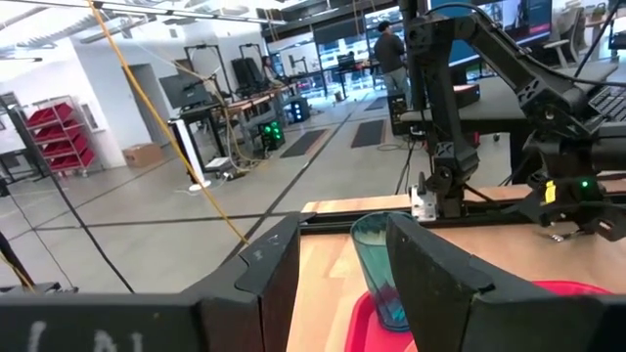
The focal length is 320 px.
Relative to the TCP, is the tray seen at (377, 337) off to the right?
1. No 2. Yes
2. Yes
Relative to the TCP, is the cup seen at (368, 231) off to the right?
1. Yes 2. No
1. Yes
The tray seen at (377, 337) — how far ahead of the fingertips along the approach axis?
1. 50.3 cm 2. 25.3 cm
2. 25.3 cm
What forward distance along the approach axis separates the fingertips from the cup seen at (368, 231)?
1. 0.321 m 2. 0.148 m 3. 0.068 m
1. 0.321 m
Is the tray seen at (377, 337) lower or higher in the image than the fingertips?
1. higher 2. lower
2. lower
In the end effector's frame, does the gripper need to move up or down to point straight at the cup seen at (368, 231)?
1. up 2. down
2. down
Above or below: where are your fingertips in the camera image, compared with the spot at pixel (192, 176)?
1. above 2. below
2. below
